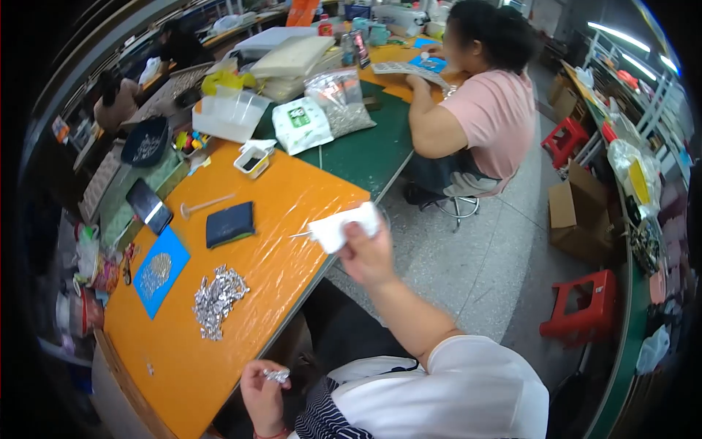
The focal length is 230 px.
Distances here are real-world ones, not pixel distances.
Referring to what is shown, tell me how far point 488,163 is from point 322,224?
66.4 centimetres

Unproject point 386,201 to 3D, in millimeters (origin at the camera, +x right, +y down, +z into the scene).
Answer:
(144, -83, 1298)

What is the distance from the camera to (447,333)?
31.2 cm

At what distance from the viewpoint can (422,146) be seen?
0.50m

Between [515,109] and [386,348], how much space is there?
683mm

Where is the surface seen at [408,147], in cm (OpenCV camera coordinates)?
(11.6, -17.1, 53.5)

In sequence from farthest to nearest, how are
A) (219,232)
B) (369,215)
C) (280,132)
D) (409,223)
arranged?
(409,223)
(280,132)
(219,232)
(369,215)

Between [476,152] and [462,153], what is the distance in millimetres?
93

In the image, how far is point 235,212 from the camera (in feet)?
1.31

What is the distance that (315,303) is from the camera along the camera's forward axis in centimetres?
53.7

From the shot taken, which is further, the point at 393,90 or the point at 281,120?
the point at 393,90

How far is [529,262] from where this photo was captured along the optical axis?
1.13 metres

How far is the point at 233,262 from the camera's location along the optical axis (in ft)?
1.25

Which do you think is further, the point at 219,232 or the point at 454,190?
the point at 454,190

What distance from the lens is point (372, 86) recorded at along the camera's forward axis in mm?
668

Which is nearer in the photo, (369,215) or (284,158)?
(369,215)

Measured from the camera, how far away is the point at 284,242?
1.306 ft

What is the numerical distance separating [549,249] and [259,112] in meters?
1.78

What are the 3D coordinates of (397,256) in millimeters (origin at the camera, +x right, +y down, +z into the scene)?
(189, 216, 1172)

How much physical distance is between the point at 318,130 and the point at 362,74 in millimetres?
403

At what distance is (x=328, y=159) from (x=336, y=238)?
1.104 ft

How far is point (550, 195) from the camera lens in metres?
1.22

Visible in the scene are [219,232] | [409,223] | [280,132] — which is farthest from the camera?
[409,223]
